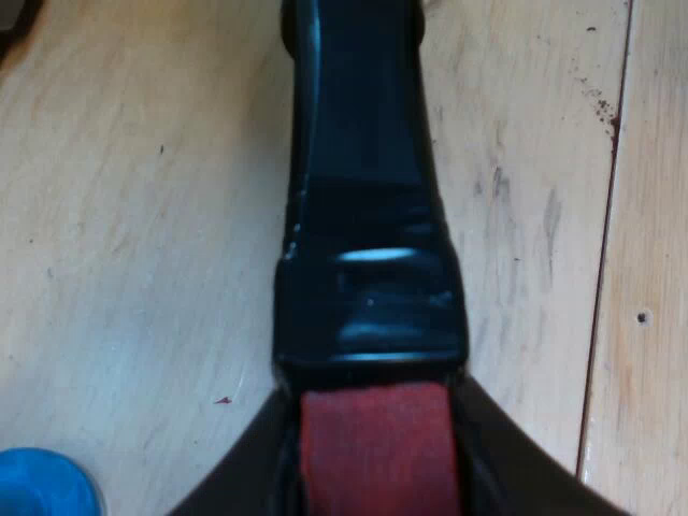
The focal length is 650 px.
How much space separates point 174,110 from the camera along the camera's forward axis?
0.267 metres

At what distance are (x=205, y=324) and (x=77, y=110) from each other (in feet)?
0.348

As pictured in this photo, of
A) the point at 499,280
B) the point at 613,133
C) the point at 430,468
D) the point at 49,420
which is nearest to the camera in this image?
the point at 430,468

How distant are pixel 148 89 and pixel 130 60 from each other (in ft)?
0.055

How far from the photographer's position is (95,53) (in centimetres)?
27.5

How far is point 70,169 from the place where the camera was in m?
0.256

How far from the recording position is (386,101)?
10.9cm

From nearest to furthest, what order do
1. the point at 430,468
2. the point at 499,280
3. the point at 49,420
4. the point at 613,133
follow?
1. the point at 430,468
2. the point at 49,420
3. the point at 499,280
4. the point at 613,133

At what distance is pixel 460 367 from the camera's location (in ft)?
0.312

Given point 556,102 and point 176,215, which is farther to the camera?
point 556,102

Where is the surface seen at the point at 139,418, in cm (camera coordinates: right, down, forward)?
(-7.3, 4.9, 22.5)

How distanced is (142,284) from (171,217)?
0.028m

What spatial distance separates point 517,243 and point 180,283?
128mm

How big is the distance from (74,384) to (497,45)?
21.6 cm

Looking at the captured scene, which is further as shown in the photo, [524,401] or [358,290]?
[524,401]

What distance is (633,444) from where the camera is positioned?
22.6 cm

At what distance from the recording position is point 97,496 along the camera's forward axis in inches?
8.49

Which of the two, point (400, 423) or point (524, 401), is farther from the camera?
point (524, 401)

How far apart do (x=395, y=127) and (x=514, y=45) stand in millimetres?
200

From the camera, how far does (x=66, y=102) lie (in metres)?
0.266

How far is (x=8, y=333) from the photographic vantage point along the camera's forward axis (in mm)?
233

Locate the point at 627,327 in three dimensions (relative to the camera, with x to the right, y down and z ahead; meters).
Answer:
(0.100, 0.019, 0.240)

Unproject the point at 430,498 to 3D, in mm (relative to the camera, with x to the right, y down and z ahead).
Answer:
(10, 30, 88)
